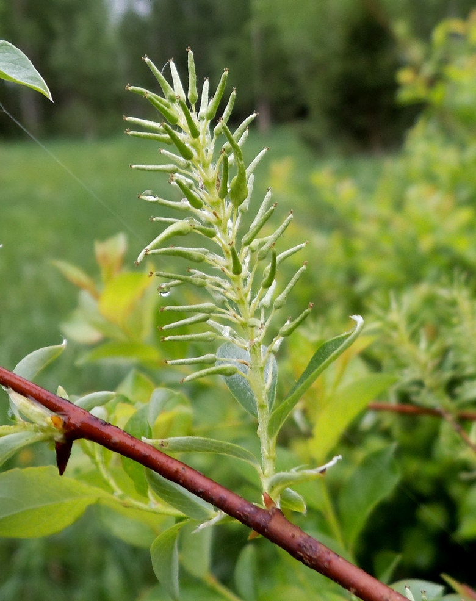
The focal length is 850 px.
distance from camera to the green seed capsule at 183,253 (cm)? Leave out the unit.
10.6
Checking: how far is the small oval leaf at 203,447 from my camera right now (cm)? Leave out the unit.
10.6
How far apart, point to point, are pixel 15,432 and the small oval leaf at 203,447 (cm)? Leave out the unit.
2.3
i need the depth for the green leaf at 313,373
Answer in cm. Leave out the unit.
10.7
What's the depth to pixel 15,432 (cm)? Leave out the unit.
10.6
need distance the green seed capsule at 183,253 to the green leaf at 313,373
Answer in cm. Leave out the unit.
2.2
Estimate depth: pixel 249,513. Answer in cm. Leave out the unit.
10.2
